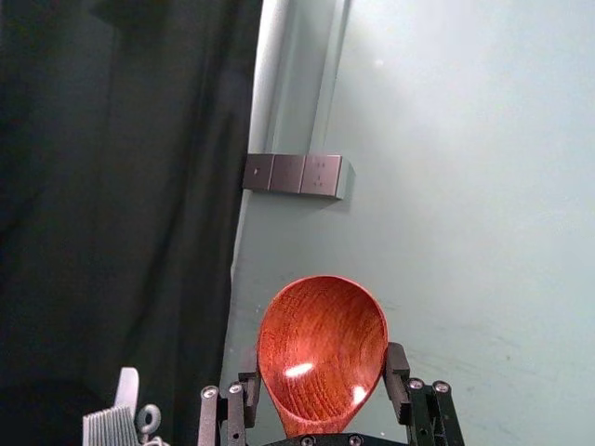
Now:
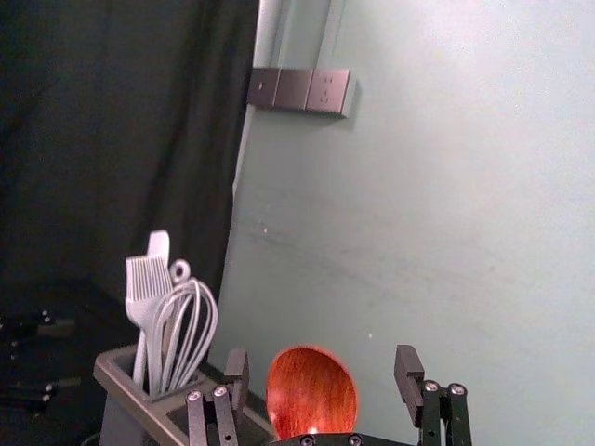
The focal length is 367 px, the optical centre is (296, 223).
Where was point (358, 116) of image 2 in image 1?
[353, 199]
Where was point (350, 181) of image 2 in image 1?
[349, 264]
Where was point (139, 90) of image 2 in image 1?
[136, 183]
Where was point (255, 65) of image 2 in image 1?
[250, 152]
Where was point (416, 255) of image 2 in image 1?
[423, 342]
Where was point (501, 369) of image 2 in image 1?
out of view
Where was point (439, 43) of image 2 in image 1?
[426, 126]
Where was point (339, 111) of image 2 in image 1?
[334, 193]
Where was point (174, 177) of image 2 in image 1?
[171, 265]
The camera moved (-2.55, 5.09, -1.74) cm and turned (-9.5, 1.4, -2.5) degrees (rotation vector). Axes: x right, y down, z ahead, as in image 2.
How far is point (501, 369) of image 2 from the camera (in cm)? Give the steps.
Match in image 1: out of view, so can't triangulate
Depth ≈ 63.6 cm
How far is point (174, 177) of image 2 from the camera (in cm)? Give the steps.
Match in image 1: (171, 265)
Lens distortion: small
Without the rotation = (171, 265) rotated by (9.5, -1.4, 2.5) degrees = (161, 198)
Shift in y = 198 - 177 = 21 px
Pixels from centre = 198 - 223 = -25 px
Depth = (focal length · move down - pixels from centre · move ahead) / shift = (367 · 5.09 - (-25) · (-1.74)) / 21 = (1868.03 - 43.5) / 21 = 1824.53 / 21 = 86.9 cm
